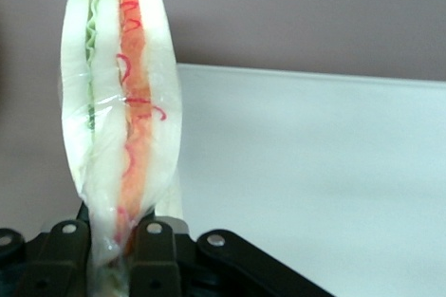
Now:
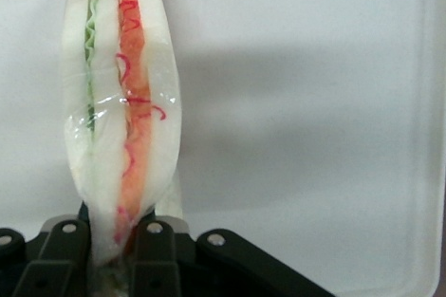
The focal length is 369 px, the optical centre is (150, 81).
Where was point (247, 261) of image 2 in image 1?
on the gripper
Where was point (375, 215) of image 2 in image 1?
out of view
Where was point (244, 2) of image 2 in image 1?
[414, 108]
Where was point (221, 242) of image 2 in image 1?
on the gripper
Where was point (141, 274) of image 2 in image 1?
on the gripper
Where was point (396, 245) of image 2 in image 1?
out of view
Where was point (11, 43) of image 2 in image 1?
[257, 103]
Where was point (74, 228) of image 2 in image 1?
on the gripper
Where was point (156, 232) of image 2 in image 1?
on the gripper
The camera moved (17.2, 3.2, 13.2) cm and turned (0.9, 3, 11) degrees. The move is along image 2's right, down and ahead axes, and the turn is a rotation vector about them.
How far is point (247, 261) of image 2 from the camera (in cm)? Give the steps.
Same point in image 1: it moves with the camera, so can't triangulate
Estimated depth ≈ 10.0 cm
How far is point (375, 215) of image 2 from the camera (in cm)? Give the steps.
Same point in image 1: out of view, so can't triangulate
Estimated depth ≈ 25.4 cm
